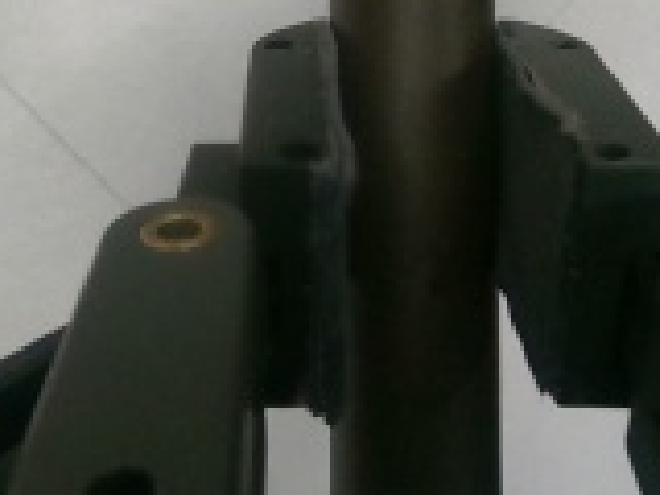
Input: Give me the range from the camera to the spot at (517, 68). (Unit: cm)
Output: 9.9 cm
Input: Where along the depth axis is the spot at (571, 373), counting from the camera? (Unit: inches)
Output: 3.5 in
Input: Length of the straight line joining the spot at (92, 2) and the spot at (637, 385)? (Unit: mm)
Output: 152 mm
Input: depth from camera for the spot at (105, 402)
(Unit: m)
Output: 0.062 m
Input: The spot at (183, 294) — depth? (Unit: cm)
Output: 7.2 cm
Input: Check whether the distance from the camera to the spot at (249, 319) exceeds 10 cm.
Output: Nope
